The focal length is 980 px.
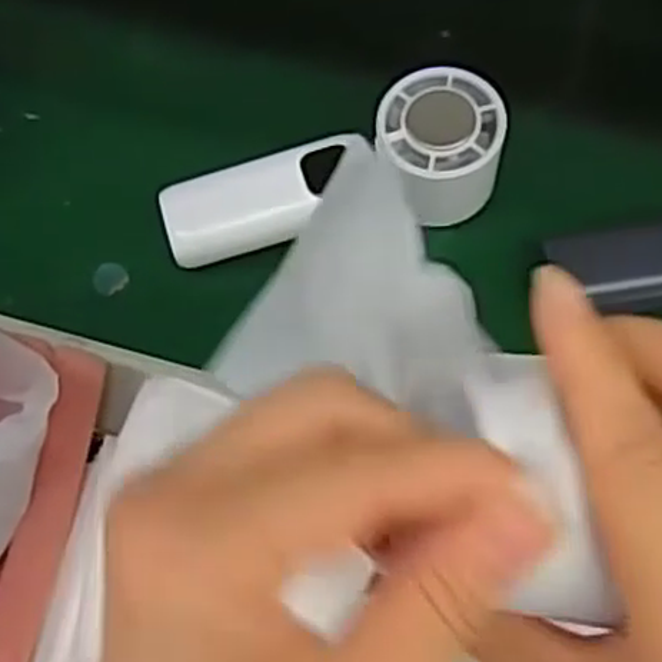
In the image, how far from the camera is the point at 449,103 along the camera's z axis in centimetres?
43.1

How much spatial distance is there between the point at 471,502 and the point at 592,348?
4.9cm

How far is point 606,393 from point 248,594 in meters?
0.091

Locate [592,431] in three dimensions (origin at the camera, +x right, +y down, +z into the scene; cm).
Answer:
(5.5, 2.1, 22.2)

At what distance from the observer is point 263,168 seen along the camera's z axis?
0.440 metres

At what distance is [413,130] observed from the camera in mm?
429

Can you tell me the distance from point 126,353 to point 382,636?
0.792 ft

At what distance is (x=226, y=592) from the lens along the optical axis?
0.597 ft

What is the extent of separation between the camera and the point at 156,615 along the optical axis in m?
0.179

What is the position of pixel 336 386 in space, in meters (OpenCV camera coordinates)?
(0.001, 0.012, 0.213)

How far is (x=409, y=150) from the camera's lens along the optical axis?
0.429 meters

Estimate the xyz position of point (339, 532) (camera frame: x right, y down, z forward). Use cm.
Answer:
(0.1, 3.8, 19.3)

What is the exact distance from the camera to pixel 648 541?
0.218m

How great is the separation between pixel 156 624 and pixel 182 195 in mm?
288

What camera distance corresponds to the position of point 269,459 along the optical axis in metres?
0.194

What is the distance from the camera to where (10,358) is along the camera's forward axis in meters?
0.375

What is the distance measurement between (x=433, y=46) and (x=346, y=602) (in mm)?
574
